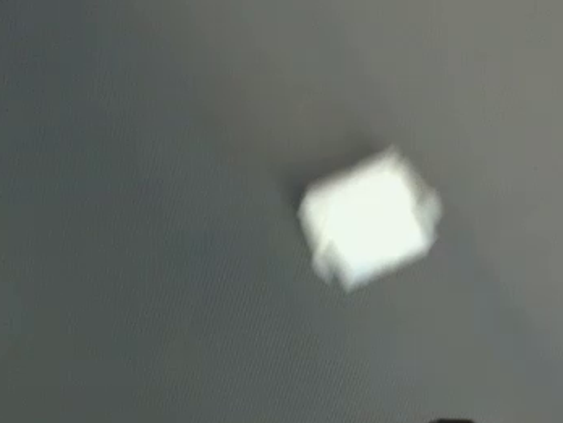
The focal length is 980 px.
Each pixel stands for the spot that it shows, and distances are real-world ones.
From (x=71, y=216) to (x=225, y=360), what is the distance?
53mm

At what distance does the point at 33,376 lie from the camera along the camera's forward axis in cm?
25.8

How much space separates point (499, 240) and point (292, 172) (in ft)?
0.183

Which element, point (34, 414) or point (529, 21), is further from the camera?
point (34, 414)

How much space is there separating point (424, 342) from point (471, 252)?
27 mm

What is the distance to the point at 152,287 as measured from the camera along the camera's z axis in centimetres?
25.2

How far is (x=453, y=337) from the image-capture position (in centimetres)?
25.4

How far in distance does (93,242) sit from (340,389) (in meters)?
0.074

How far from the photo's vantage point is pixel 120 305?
0.253 metres

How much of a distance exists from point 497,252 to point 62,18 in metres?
0.119

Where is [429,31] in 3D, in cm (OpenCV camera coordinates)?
(3.5, -4.3, 23.4)

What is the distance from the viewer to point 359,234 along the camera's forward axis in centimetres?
23.6

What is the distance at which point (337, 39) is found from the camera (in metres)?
0.235

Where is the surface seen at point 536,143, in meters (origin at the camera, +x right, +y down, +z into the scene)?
(0.063, -0.017, 0.240)

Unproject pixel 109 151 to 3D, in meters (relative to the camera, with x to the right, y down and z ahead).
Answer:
(-0.041, -0.014, 0.242)

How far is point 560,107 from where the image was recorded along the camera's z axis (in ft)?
0.780

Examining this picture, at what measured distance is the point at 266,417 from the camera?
261 mm

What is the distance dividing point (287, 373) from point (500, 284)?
0.061m

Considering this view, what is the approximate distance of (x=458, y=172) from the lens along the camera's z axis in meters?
0.243
